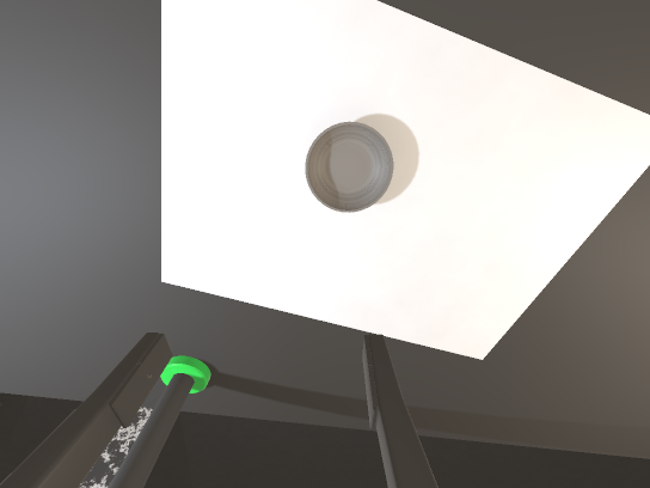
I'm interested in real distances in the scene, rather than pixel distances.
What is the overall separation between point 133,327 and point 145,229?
21.3 centimetres

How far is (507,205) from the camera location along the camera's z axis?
1.246 ft

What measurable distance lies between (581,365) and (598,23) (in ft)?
1.817

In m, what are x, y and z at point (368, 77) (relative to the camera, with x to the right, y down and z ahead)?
(0.050, -0.183, 0.322)

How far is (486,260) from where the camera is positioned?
419 mm

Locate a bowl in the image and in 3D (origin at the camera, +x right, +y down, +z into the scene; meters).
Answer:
[349, 166], at (0.032, -0.096, 0.362)

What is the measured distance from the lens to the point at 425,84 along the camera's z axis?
322 millimetres

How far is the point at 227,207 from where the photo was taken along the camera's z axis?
0.398 meters

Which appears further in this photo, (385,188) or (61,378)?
(61,378)

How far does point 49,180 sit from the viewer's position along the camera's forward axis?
39.2cm

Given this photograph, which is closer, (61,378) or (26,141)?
(26,141)

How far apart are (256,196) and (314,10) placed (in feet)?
0.692

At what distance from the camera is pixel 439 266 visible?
1.401 feet

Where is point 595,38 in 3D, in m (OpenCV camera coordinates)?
(0.283, -0.212, 0.298)

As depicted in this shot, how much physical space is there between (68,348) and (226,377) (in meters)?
0.300

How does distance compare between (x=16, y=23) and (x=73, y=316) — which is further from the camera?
(x=73, y=316)

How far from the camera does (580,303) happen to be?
0.449 meters

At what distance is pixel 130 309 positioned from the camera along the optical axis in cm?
49.1
